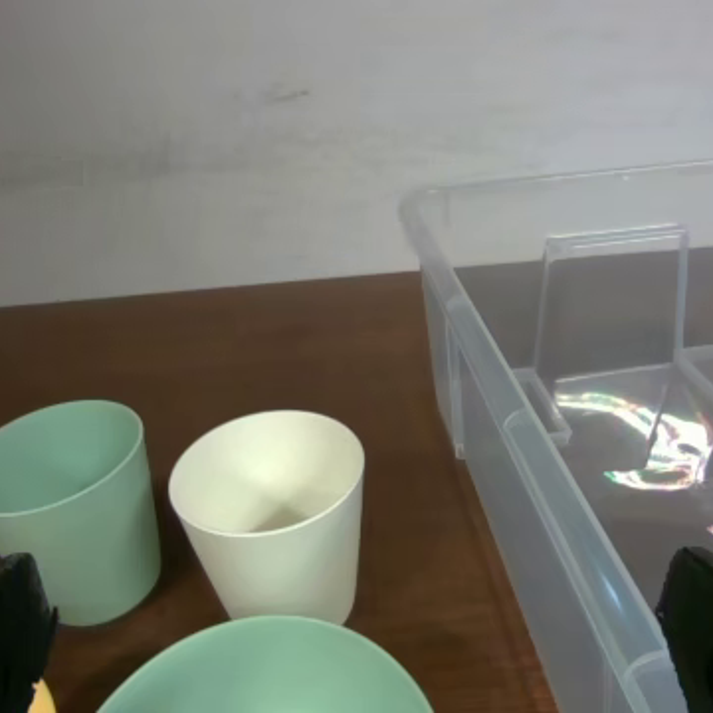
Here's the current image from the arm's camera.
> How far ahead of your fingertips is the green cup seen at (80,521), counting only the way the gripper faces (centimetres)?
13.0 centimetres
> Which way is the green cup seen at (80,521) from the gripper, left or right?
left
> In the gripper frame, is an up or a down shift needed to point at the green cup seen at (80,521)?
down
